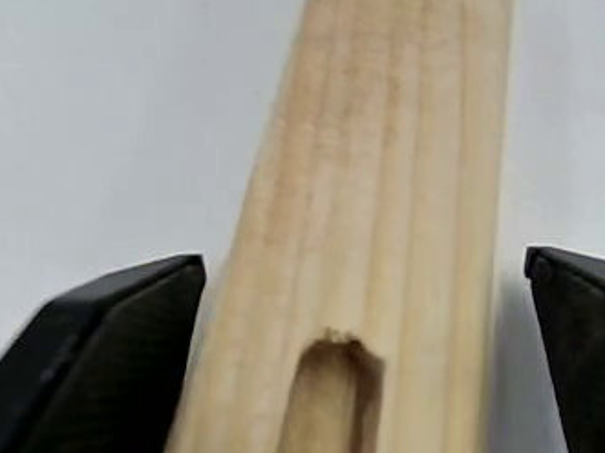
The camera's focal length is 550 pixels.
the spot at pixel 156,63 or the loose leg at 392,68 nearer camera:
The loose leg at 392,68
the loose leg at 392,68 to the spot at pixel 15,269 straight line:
2.9 inches
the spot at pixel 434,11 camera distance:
3.9 inches
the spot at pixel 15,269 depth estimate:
4.1 inches
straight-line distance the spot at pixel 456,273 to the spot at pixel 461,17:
2.0 inches
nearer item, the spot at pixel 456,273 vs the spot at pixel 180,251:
The spot at pixel 456,273
